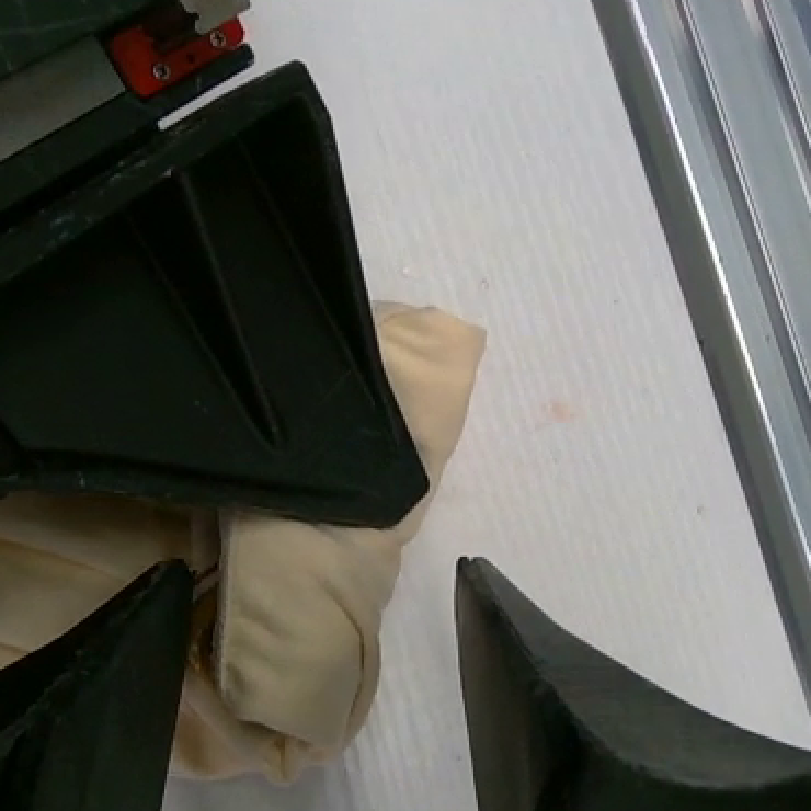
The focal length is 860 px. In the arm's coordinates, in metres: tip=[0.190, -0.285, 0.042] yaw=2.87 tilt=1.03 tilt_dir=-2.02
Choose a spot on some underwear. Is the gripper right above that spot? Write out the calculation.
Underwear: at (307, 610)
Going straight down, the gripper lands at: (326, 571)
Offset right in the picture ≈ -0.004 m
Offset up in the picture ≈ -0.006 m
Picture right, in the arm's axes = (cos(yaw), sin(yaw)) = (cos(2.87), sin(2.87)) = (-0.963, 0.268)
Picture up, in the arm's axes = (-sin(yaw), cos(yaw)) = (-0.268, -0.963)
Move = offset right × picture right + offset up × picture up = -0.004 × (-0.963, 0.268) + (-0.006) × (-0.268, -0.963) = (0.005, 0.005) m
Target = tip + move = (0.190, -0.285) + (0.005, 0.005) = (0.195, -0.280) m
Distance to move = √(0.005² + 0.005²) = 0.007 m
Lined up (within 0.02 m)? 0.007 < 0.02, so yes
